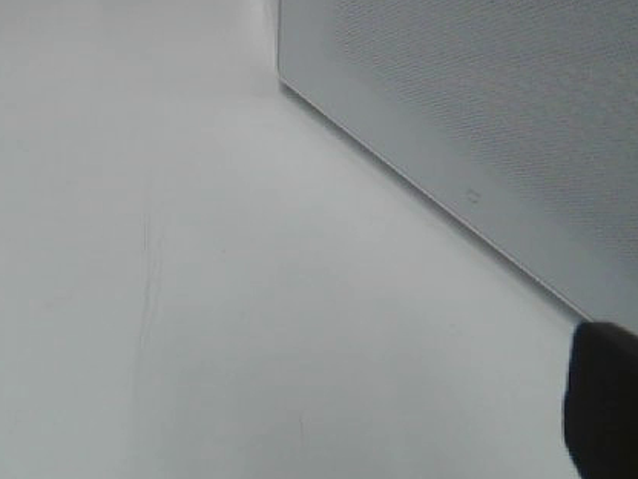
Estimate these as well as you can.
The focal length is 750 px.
Q: For the surface at column 631, row 252 and the surface at column 85, row 169, which is farther from the camera? Answer in JSON.
A: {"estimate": "surface at column 85, row 169"}
Q: For the table @ column 59, row 177 and the surface at column 568, row 123, which is farther from the camera? Answer in JSON.
A: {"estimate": "table @ column 59, row 177"}
Q: For the surface at column 574, row 232 and the surface at column 144, row 3, which is farther from the camera? Answer in JSON.
A: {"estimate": "surface at column 144, row 3"}
Q: For the surface at column 227, row 122 and the surface at column 514, row 450, which is farther from the camera? Answer in JSON.
A: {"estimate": "surface at column 227, row 122"}
Q: The surface at column 227, row 122 to the surface at column 568, row 123, how far? Use cm. Answer in JSON.
A: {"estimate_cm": 23.5}
Q: Not the pixel distance, the real one: how far is the surface at column 631, row 252 from the table @ column 59, row 177? Use cm. Answer in JSON.
A: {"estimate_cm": 33.4}
Q: What's the length of the vector from the surface at column 144, row 3 to the surface at column 514, row 450? Use cm. Answer in JSON.
A: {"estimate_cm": 42.9}
